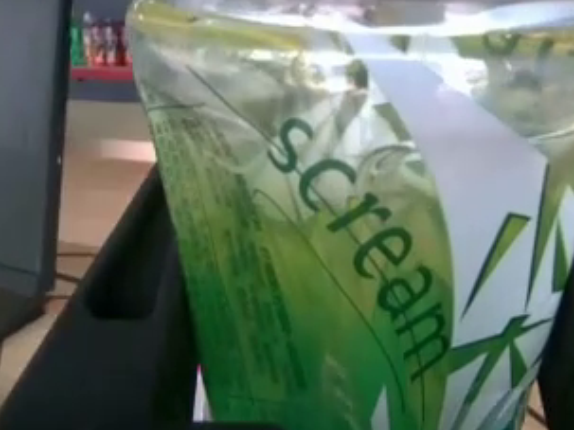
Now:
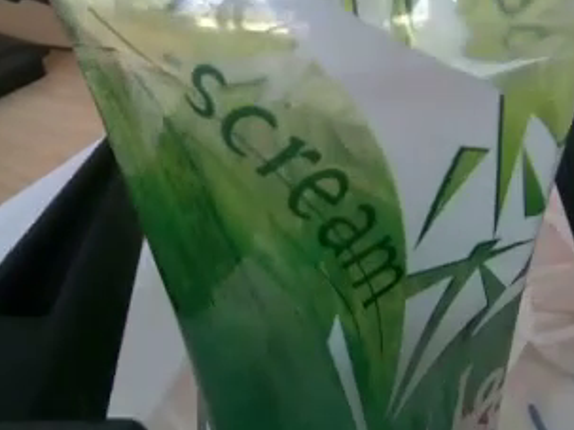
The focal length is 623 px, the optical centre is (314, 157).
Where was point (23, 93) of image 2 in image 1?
[35, 325]
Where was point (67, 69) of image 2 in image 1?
[67, 309]
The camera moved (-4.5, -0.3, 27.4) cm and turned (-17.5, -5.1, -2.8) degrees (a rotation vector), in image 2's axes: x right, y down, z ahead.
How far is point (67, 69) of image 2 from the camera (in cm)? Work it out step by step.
Match in image 1: (67, 309)
Lens distortion: small
With the camera's turn undone = (67, 309) rotated by (17.5, 5.1, 2.8) degrees = (132, 104)
Parallax in x = 132 - 67 = 65 px
Pixels from centre = 132 - 314 = -182 px
Depth = (focal length * move right - pixels from centre * move ahead) / parallax = (623 * (-4.5) - (-182) * 27.4) / 65 = (-2803.5 - (-4986.8)) / 65 = 2183.3 / 65 = 33.6 cm
